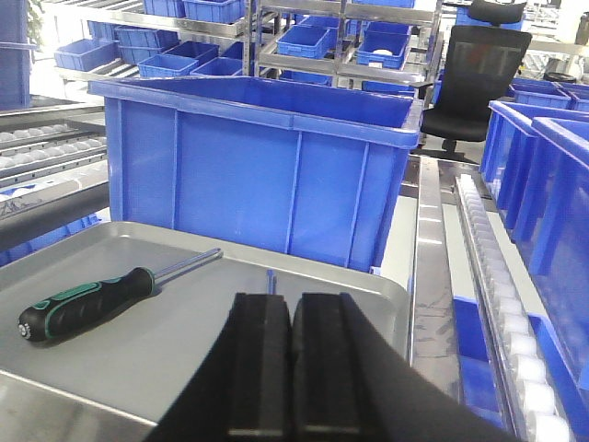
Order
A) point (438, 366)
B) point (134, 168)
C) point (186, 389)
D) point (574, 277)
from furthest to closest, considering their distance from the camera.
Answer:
point (134, 168) → point (574, 277) → point (438, 366) → point (186, 389)

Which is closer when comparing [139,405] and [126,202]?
[139,405]

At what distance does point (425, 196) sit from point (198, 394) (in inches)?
26.83

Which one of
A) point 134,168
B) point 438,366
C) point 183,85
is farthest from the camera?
point 183,85

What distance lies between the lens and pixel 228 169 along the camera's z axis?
1.531 ft

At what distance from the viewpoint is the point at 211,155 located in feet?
1.531

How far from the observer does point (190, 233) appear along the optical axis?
1.641ft

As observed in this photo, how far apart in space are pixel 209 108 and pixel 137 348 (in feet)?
0.745

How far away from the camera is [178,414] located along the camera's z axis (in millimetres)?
72

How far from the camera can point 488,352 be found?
42.6cm

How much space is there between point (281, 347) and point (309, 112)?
80.4 cm

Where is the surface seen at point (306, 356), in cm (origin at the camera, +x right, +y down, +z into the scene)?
(0.2, 2.8, 8.5)

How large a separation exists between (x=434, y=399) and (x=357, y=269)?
386 millimetres

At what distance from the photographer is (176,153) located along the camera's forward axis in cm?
47.3

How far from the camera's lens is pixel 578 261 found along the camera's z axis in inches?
15.55

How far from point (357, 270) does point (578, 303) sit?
18.7 centimetres

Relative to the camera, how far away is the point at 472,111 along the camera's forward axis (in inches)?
110.37

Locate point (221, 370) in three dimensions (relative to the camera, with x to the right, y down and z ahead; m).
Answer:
(-0.013, 0.030, 0.083)

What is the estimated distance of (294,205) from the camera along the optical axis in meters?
0.457

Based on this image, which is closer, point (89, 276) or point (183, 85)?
point (89, 276)

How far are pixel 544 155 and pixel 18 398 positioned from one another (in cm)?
54.6

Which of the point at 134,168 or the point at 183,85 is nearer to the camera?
the point at 134,168

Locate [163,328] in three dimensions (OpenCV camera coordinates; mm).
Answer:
(-101, 95, 353)
